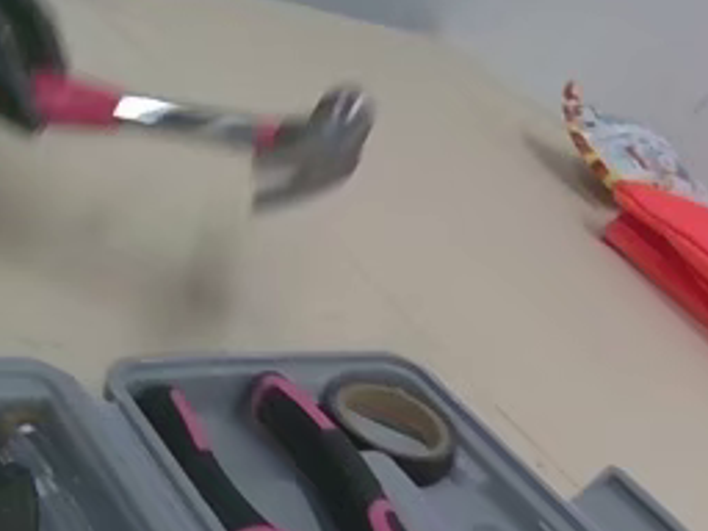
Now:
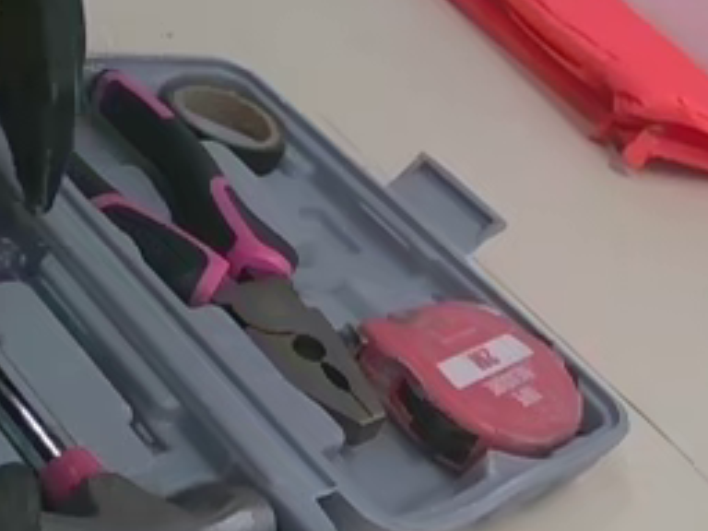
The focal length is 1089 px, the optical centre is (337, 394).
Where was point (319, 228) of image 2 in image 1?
out of view
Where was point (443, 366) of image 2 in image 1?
out of view
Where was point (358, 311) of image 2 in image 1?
out of view
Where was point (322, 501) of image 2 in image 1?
out of view
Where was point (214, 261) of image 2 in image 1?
out of view
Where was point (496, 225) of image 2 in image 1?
out of view
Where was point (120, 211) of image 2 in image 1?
out of view
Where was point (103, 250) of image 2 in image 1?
out of view
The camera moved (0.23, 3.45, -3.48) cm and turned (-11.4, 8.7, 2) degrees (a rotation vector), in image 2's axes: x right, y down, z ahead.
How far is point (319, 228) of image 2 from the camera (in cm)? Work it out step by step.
Match in image 1: out of view, so can't triangulate
Depth ~ 33.7 cm
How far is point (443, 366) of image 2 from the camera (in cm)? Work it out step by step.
Match in image 1: out of view, so can't triangulate
Depth ~ 29.0 cm
